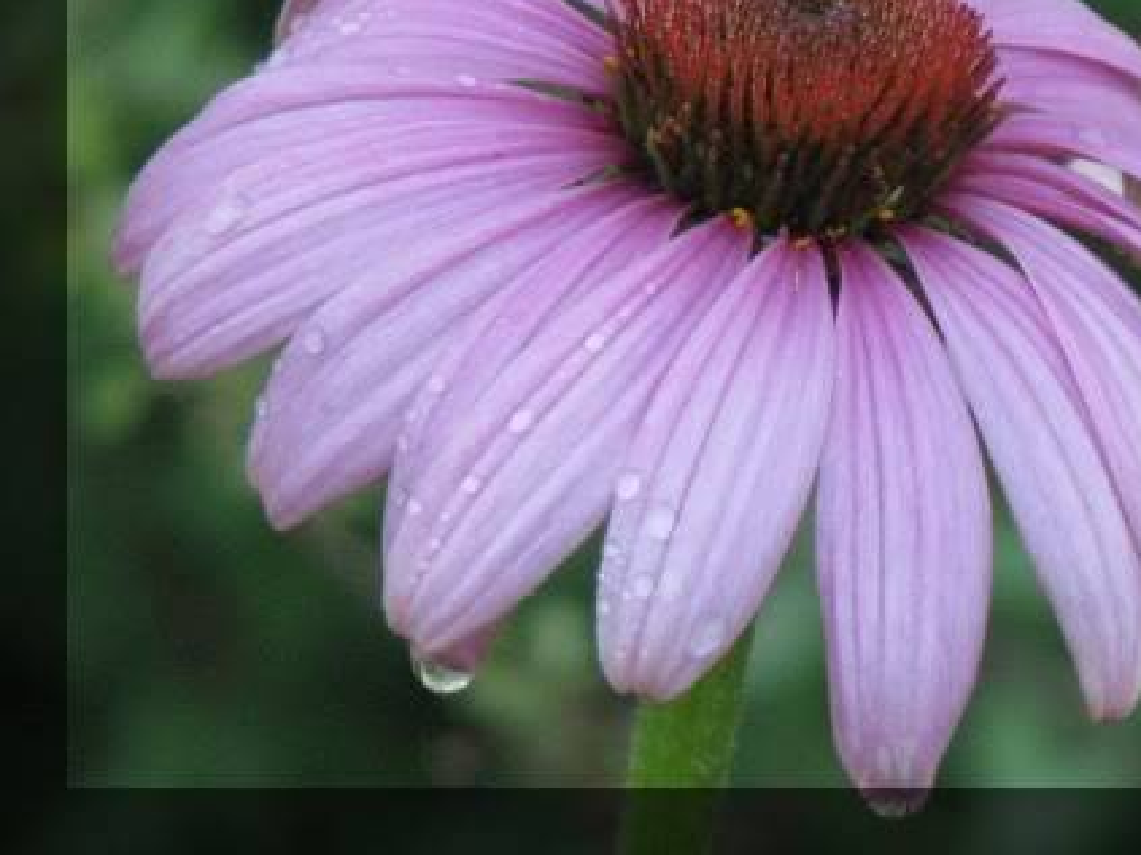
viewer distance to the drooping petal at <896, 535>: 33 cm
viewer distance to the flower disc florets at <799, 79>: 37 cm
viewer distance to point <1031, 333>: 35 cm
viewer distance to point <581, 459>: 32 cm
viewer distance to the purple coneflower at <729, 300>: 34 cm
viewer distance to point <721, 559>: 32 cm
